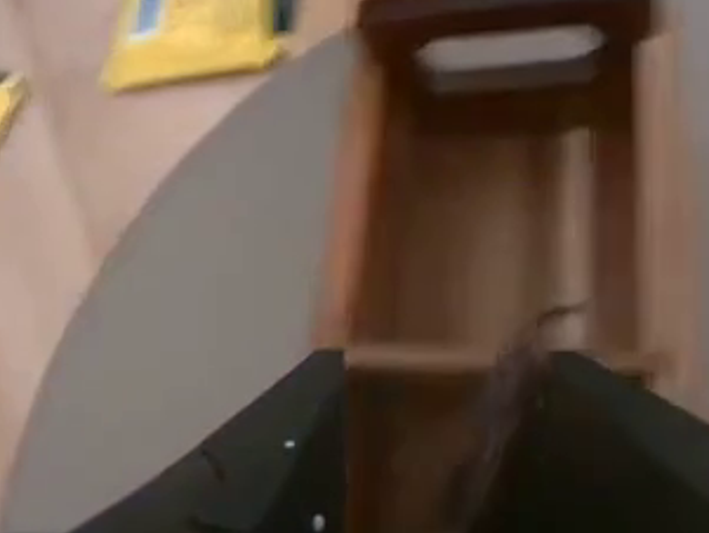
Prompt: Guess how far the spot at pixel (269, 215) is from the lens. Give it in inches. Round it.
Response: approximately 10 inches

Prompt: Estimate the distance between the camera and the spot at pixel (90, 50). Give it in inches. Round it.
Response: approximately 12 inches

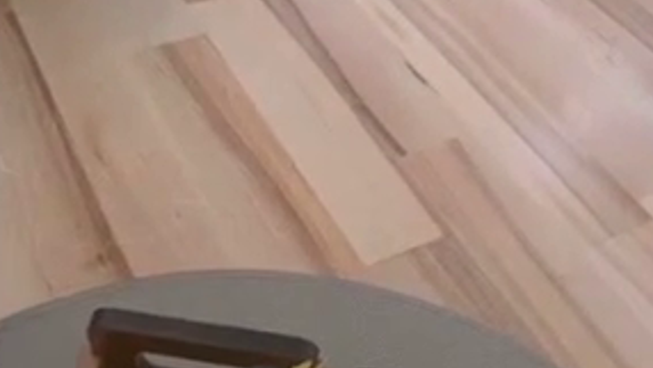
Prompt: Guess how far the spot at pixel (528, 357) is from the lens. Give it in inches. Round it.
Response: approximately 12 inches

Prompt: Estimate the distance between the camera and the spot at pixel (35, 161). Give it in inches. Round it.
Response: approximately 13 inches

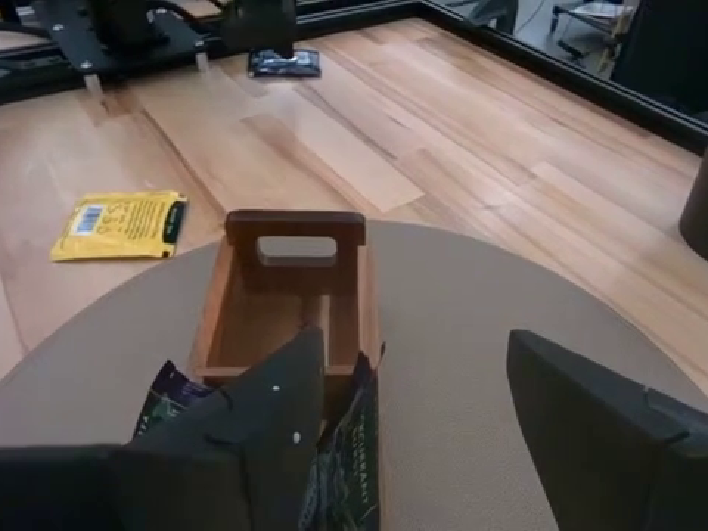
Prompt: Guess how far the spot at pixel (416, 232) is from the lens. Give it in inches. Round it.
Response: approximately 13 inches

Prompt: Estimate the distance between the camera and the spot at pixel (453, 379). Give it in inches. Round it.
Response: approximately 10 inches

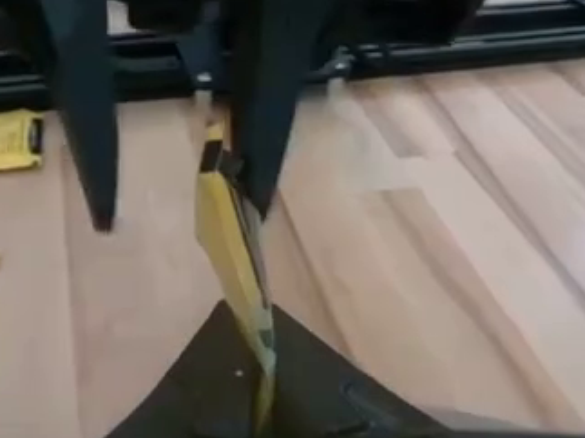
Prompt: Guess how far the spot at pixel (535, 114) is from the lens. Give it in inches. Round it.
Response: approximately 19 inches

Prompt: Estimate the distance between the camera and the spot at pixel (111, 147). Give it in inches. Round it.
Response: approximately 4 inches

